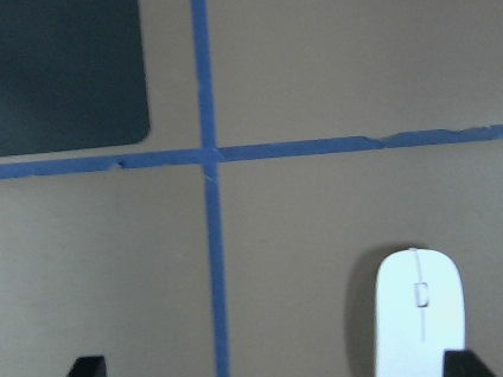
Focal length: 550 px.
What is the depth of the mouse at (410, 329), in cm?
37.7
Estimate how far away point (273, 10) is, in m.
0.353
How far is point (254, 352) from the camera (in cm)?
38.1
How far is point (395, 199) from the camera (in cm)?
37.3
